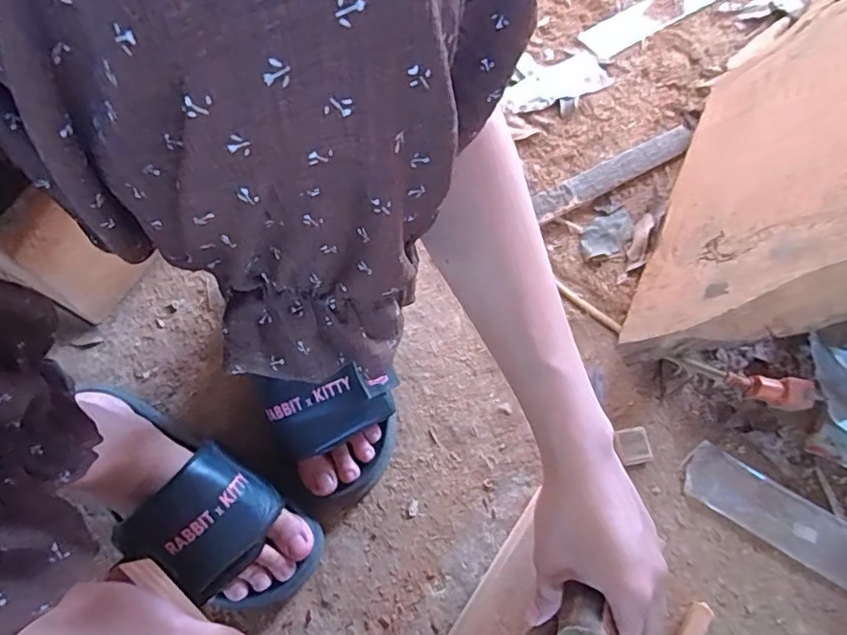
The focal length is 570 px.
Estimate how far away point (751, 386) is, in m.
0.542
